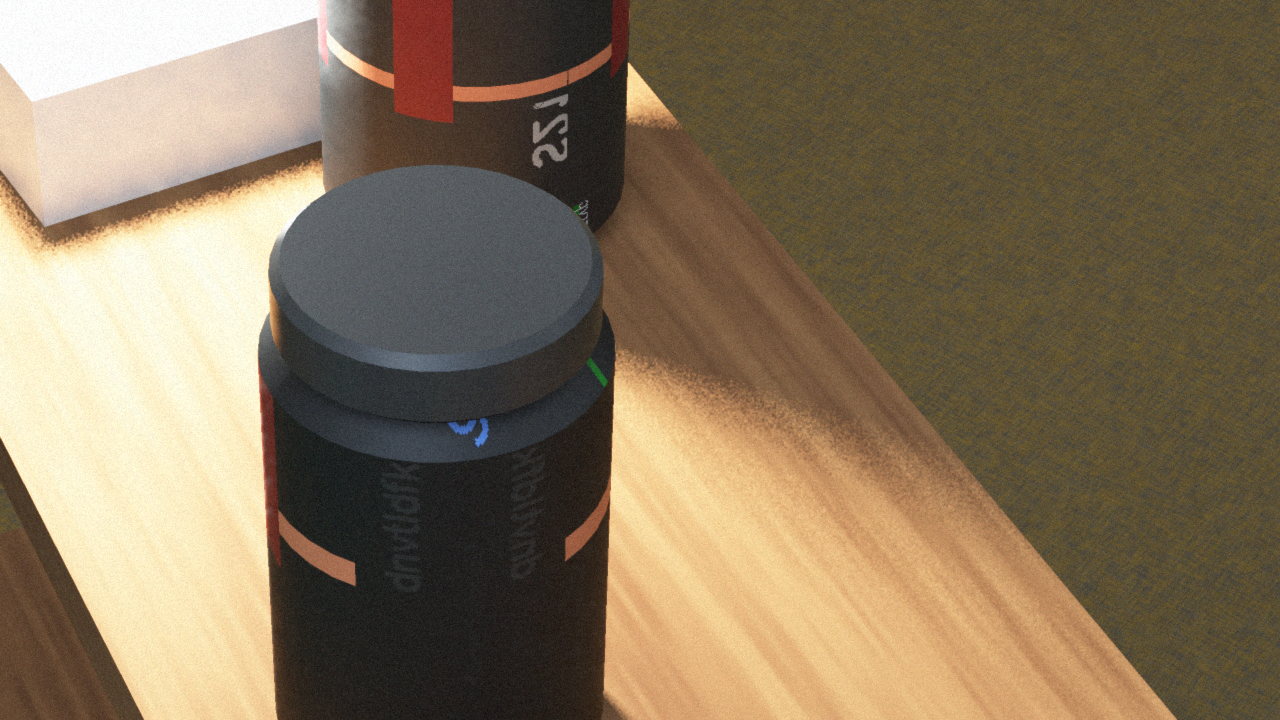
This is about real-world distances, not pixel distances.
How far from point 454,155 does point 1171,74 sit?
2295 millimetres

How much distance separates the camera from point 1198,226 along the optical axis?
2793mm

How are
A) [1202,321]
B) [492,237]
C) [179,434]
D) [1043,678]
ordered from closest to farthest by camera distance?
[492,237], [1043,678], [179,434], [1202,321]

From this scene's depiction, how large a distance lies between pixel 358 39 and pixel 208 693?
0.156 meters

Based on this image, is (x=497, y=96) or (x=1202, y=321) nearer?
(x=497, y=96)

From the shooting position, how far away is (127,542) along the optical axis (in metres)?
0.693

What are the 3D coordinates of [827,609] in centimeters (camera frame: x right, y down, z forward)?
(3.8, 5.1, 68.4)

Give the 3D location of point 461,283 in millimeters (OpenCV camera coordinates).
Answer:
(-31, -13, 578)

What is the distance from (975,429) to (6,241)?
185.4cm

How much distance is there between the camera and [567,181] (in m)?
0.754

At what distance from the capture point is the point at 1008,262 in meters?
2.746

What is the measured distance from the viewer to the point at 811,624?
0.681 metres

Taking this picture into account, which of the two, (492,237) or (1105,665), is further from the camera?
(1105,665)

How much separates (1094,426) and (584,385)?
6.672 ft

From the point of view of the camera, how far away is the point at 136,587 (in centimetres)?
68.3

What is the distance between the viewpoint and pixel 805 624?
681 mm

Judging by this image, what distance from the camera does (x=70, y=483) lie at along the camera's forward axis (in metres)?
0.707
